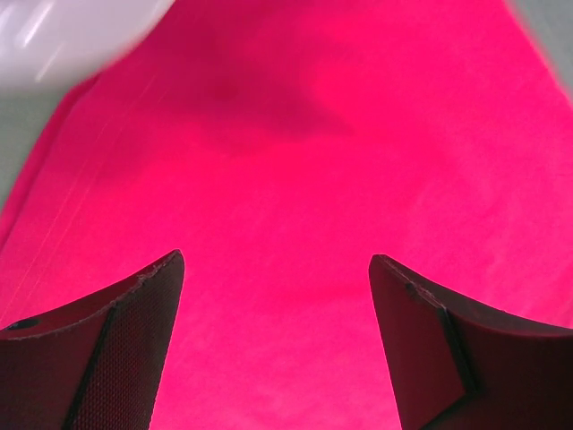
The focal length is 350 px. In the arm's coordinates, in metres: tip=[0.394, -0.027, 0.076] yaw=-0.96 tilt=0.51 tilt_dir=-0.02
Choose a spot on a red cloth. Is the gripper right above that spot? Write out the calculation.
Red cloth: at (286, 179)
Where the gripper would land: (246, 202)
Offset right in the picture ≈ 0.024 m
Offset up in the picture ≈ 0.011 m
Picture right, in the arm's axes = (cos(yaw), sin(yaw)) = (cos(-0.96), sin(-0.96)) = (0.574, -0.819)
Picture up, in the arm's axes = (-sin(yaw), cos(yaw)) = (0.819, 0.574)
Move = offset right × picture right + offset up × picture up = 0.024 × (0.574, -0.819) + 0.011 × (0.819, 0.574) = (0.023, -0.013) m
Goal = tip + move = (0.394, -0.027) + (0.023, -0.013) = (0.417, -0.040) m
Distance to move = √(0.023² + (-0.013)²) = 0.026 m
Lined up (within 0.02 m)? 0.026 ≥ 0.02, so no
